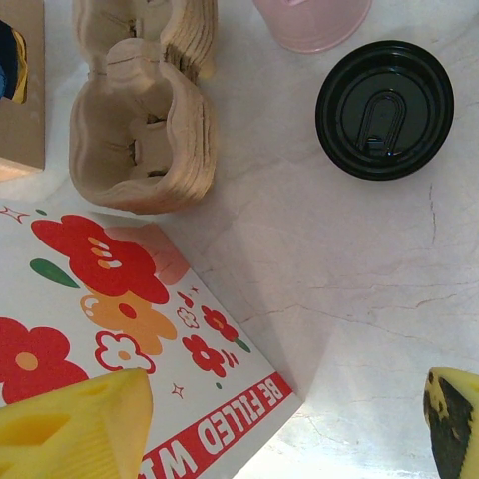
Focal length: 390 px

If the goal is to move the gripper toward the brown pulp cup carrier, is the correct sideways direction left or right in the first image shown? left
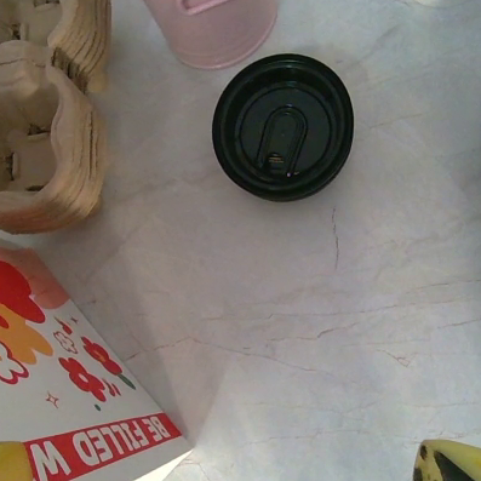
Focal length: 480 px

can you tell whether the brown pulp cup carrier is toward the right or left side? left
